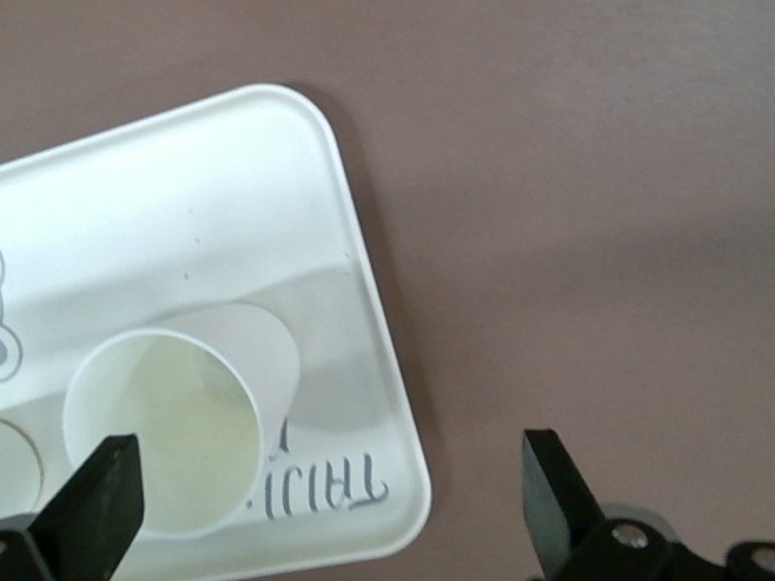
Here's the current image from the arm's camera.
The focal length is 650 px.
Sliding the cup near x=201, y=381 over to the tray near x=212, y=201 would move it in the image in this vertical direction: up.
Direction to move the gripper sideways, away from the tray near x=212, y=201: right.
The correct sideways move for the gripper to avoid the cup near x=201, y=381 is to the right.
